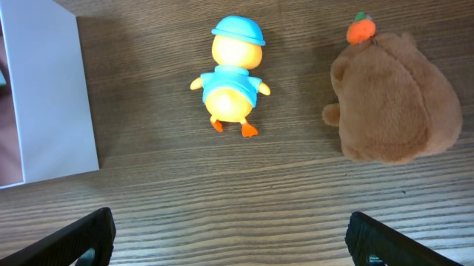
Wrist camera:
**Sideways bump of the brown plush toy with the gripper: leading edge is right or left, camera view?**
right

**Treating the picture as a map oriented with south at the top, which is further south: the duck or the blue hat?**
the blue hat

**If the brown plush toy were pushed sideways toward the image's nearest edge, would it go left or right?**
right

